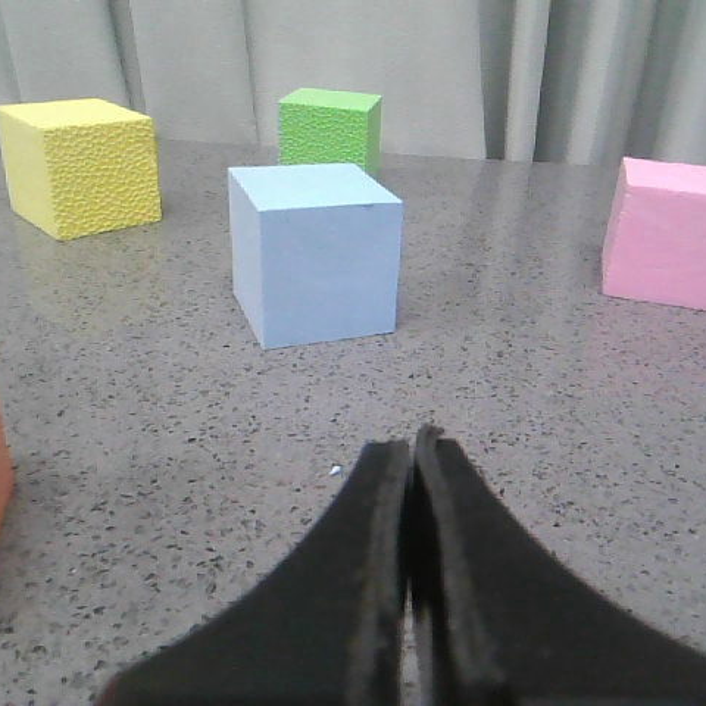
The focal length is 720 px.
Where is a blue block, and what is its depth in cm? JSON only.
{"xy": [315, 228], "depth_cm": 28.5}
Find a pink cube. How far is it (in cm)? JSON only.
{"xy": [681, 224], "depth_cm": 35.2}
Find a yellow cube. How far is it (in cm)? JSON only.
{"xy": [80, 158], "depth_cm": 37.8}
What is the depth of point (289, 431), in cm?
25.0
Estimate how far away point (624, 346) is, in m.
0.326
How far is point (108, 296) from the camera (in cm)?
33.4
